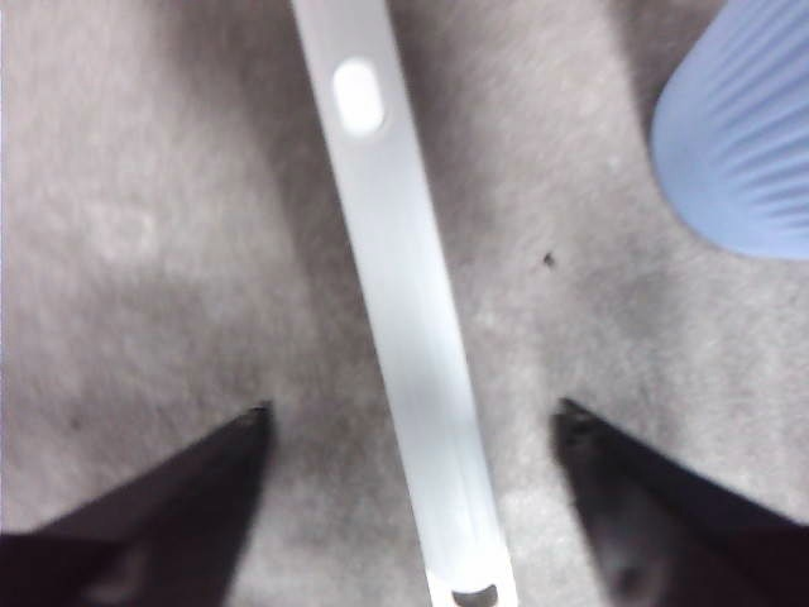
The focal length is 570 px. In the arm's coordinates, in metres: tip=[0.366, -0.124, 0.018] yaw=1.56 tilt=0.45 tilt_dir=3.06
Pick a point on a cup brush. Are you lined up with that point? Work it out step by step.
Cup brush: pixel (393, 292)
Going straight down, the gripper lands at: (413, 420)
Gap right in the picture ≈ -0.004 m
Gap up in the picture ≈ 0.028 m
Picture right, in the arm's axes = (cos(yaw), sin(yaw)) = (cos(1.56), sin(1.56)) = (0.011, 1.000)
Picture up, in the arm's axes = (-sin(yaw), cos(yaw)) = (-1.000, 0.011)
Move = gap right × picture right + gap up × picture up = -0.004 × (0.011, 1.000) + 0.028 × (-1.000, 0.011) = (-0.028, -0.004) m
New position = tip + move = (0.366, -0.124) + (-0.028, -0.004) = (0.338, -0.128) m
Distance to move = √((-0.028)² + (-0.004)²) = 0.028 m
Lined up (within 0.02 m)? 0.028 ≥ 0.02, so no
